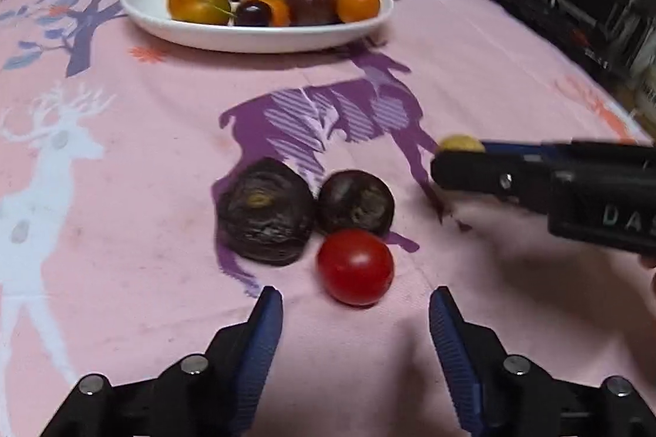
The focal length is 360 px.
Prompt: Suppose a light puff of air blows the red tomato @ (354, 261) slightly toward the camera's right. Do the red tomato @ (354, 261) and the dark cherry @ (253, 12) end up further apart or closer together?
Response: Further apart

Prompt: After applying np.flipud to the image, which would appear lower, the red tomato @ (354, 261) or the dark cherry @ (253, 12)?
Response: The dark cherry

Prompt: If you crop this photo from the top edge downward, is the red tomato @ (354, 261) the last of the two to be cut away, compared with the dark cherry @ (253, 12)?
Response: Yes

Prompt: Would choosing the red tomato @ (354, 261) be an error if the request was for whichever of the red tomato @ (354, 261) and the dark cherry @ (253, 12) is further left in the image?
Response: Yes

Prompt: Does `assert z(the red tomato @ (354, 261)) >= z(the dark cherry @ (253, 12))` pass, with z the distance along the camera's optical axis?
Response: No

